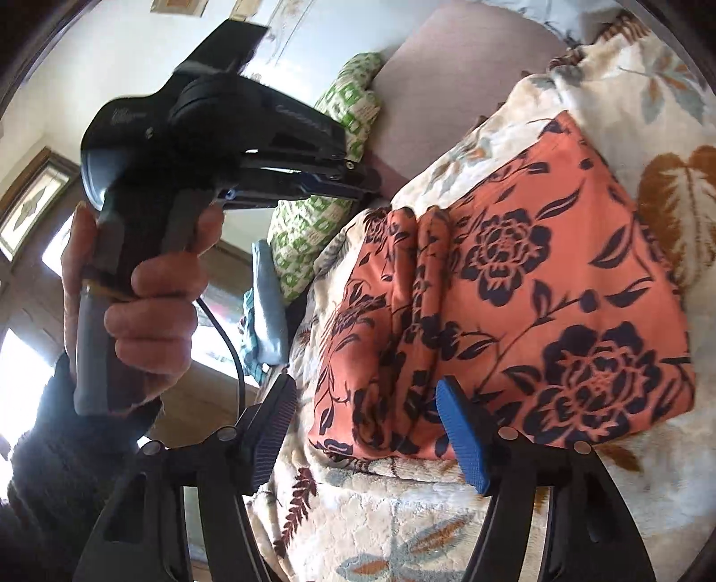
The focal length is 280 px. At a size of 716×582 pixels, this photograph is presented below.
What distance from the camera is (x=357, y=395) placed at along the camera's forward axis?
19.1 cm

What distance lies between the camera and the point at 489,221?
19.9cm

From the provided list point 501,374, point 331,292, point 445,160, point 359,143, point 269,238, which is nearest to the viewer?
point 501,374

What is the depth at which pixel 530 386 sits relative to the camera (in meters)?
0.124

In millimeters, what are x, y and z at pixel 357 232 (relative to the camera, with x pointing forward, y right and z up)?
(535, -11, 148)

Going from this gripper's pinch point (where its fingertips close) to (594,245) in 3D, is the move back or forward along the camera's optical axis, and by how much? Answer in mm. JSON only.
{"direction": "back", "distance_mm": 21}

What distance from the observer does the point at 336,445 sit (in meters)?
0.194

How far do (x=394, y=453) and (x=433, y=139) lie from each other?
1.610ft

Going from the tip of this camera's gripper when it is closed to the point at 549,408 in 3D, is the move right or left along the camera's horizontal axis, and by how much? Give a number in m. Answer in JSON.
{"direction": "right", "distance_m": 0.094}

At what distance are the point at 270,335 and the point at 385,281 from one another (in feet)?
1.610

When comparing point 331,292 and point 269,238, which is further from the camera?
point 269,238

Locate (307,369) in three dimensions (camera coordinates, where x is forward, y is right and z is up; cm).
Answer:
(50.9, -10.5, -11.9)

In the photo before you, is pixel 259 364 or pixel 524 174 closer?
pixel 524 174

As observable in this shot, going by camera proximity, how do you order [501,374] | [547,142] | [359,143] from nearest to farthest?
[501,374] → [547,142] → [359,143]

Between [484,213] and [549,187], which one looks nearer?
[549,187]

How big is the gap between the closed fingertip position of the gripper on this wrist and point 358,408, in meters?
0.066

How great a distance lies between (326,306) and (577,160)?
51.6cm

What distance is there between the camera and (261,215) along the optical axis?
114.3 cm

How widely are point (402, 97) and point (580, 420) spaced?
21.19 inches

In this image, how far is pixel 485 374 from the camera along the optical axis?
15.1 cm

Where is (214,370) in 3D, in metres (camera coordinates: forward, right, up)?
(0.985, -0.602, -0.257)

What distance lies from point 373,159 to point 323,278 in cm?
29.5

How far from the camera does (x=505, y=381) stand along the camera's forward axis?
0.451ft

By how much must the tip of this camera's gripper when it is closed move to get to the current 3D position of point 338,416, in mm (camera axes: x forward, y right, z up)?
(70, -20, -47)

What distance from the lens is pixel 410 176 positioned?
0.506 meters

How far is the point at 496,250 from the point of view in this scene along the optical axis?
0.181 metres

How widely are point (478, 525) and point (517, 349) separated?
110 mm
